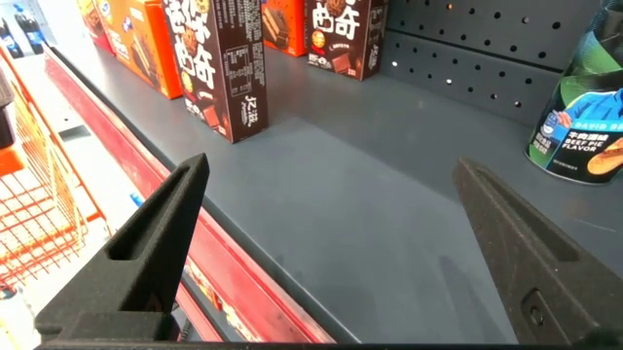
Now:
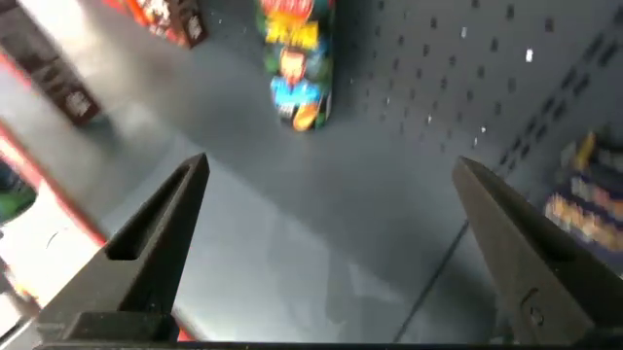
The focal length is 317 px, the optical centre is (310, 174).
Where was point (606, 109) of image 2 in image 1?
out of view
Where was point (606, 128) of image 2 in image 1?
out of view
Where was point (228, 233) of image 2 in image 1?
hidden
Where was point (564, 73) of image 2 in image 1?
out of view
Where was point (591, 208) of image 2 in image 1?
out of view
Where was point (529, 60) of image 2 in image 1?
out of view
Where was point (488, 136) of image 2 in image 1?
out of view
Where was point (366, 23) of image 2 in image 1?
out of view
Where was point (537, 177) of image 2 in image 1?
out of view
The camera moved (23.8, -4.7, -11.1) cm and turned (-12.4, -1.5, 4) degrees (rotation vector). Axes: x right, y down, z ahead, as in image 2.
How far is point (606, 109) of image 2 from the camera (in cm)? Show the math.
Match in image 1: out of view, so can't triangulate
Estimated depth ≈ 25.6 cm
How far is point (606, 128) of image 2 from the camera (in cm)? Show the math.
Match in image 1: out of view, so can't triangulate
Estimated depth ≈ 26.6 cm
